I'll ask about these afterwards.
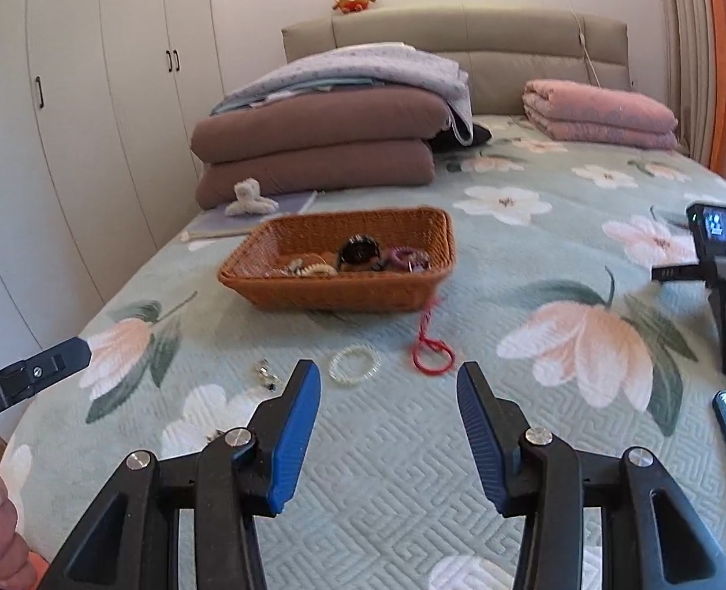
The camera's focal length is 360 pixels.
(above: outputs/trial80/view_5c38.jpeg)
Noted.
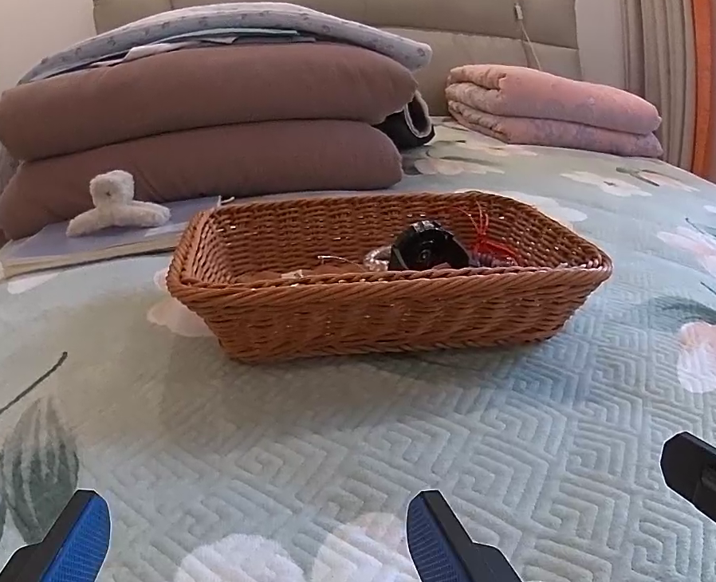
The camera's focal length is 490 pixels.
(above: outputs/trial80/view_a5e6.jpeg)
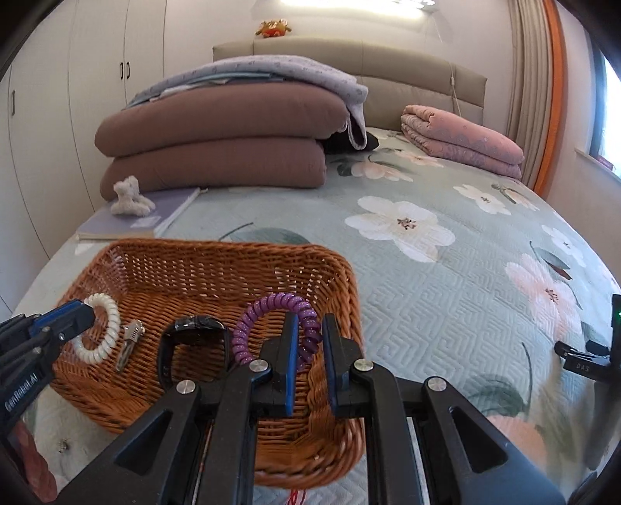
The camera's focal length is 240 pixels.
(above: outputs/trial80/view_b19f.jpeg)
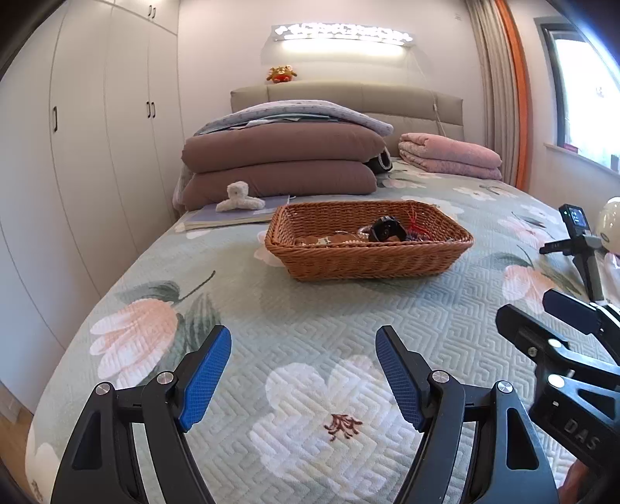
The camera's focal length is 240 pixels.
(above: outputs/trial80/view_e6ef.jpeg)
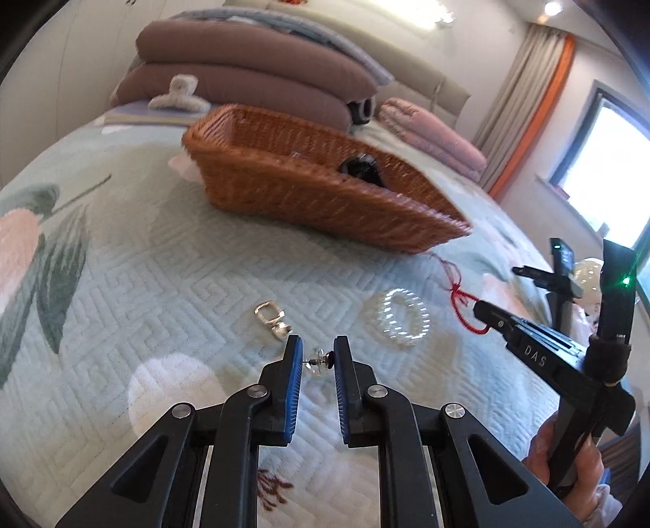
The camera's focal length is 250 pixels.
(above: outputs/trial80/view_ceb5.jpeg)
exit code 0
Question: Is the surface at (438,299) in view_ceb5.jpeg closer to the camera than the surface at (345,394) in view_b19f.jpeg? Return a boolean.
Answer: False

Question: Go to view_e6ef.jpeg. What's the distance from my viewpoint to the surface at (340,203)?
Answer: 16.6 inches

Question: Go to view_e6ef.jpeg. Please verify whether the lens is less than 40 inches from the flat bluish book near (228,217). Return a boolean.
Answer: True

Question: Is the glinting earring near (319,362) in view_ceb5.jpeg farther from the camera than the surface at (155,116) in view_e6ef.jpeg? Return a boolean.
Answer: False

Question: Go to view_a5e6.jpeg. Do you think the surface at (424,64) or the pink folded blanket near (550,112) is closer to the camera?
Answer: The surface at (424,64)

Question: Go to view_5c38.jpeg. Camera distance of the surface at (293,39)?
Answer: 58.8 inches

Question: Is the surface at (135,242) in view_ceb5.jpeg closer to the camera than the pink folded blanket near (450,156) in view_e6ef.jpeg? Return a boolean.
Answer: True

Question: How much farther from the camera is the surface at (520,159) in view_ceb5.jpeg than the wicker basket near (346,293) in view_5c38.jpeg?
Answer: 38.6 inches

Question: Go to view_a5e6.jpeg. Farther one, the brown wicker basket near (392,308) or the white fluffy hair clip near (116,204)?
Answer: The white fluffy hair clip

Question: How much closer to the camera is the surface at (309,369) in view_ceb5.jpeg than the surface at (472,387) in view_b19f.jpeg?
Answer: 1.1 inches

